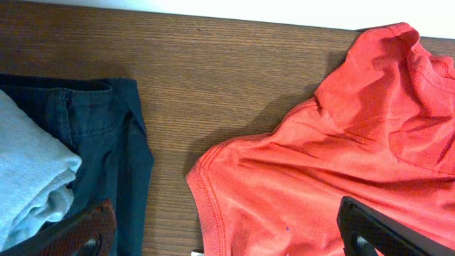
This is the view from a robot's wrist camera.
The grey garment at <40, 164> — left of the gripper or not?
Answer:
Yes.
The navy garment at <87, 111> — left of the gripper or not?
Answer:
Yes.
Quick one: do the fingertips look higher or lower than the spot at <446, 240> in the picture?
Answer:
Higher.
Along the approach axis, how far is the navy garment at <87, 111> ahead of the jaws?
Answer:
10.4 cm.
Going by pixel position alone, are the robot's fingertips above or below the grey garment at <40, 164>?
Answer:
Below.
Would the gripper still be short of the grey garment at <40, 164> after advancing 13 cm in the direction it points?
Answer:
No.
